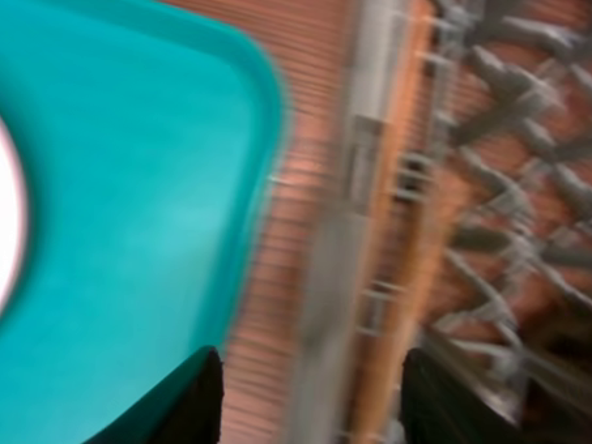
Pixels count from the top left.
pixel [196, 31] z distance from camera	222mm
distance between pixel [511, 187] and pixel [136, 129]	203mm
range pixel [92, 142] to pixel [196, 31]	81mm
distance camera to pixel [395, 135]	220mm
